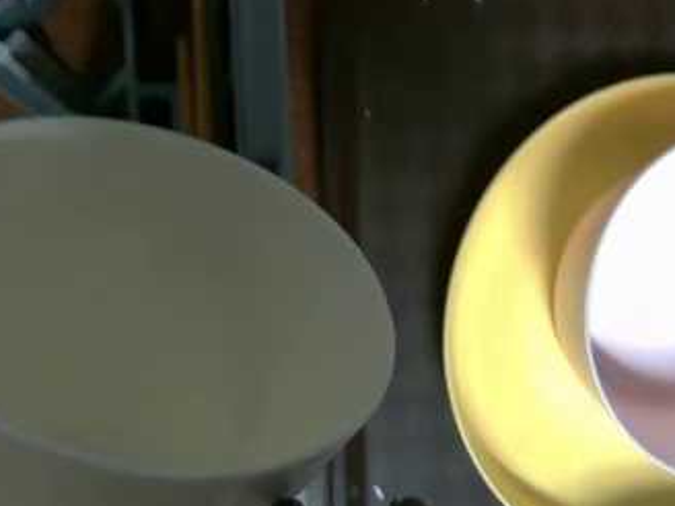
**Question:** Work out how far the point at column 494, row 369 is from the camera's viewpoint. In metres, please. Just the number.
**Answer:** 0.250

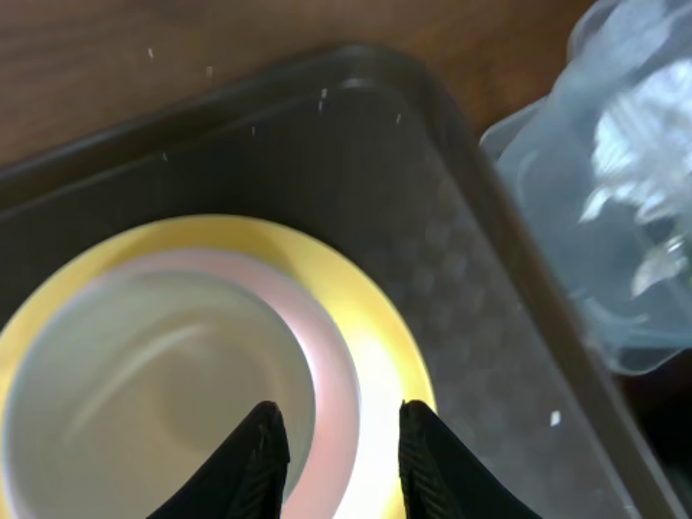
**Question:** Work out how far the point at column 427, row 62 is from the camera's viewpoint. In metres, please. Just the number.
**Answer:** 0.258

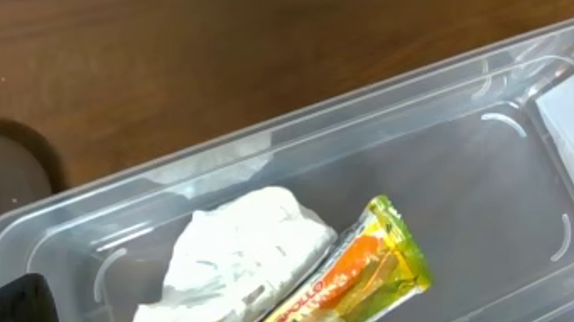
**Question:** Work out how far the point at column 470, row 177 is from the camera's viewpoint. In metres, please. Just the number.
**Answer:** 0.343

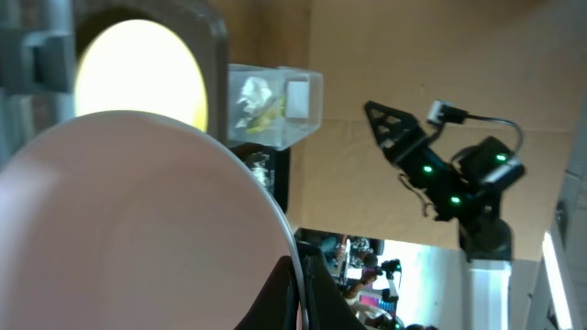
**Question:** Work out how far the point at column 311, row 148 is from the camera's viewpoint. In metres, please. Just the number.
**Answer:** 1.044

